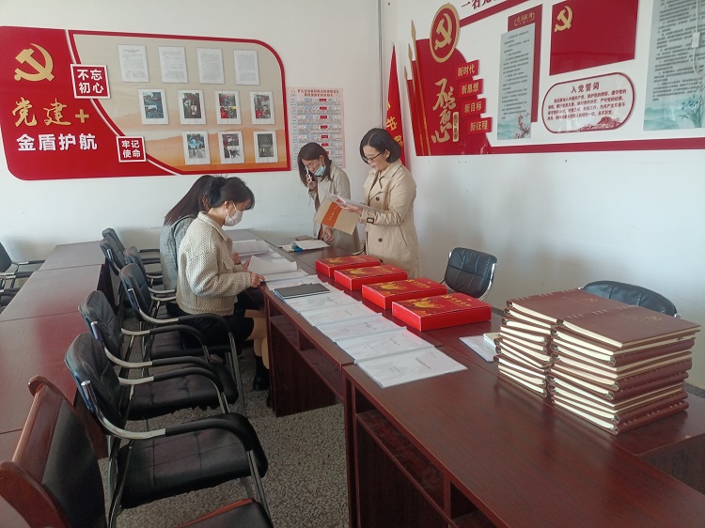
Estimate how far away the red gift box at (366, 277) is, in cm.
296.5
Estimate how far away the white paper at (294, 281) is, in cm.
302.2
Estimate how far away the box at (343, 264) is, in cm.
328.7
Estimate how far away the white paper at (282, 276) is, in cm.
321.5
